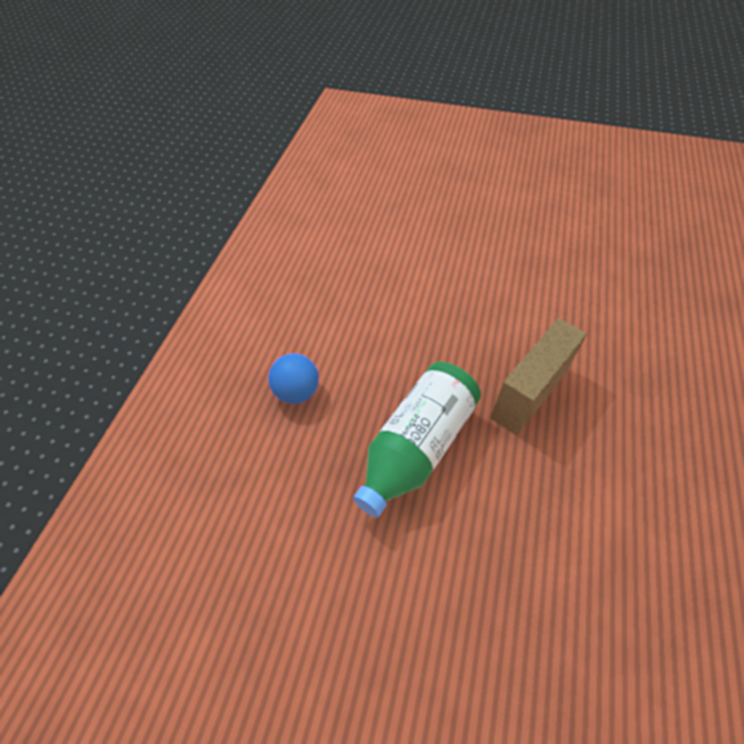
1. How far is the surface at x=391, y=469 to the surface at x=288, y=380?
About 15.1 centimeters
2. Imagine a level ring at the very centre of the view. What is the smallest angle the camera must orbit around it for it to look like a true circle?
About 35 degrees
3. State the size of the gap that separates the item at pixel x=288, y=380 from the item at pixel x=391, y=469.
About 9.2 centimeters
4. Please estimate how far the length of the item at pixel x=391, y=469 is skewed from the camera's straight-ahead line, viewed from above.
About 35 degrees
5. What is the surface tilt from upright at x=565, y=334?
About 90 degrees
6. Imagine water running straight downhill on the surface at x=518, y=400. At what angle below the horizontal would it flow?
About 89 degrees
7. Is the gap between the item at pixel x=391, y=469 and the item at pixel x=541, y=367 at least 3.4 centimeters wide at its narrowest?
No
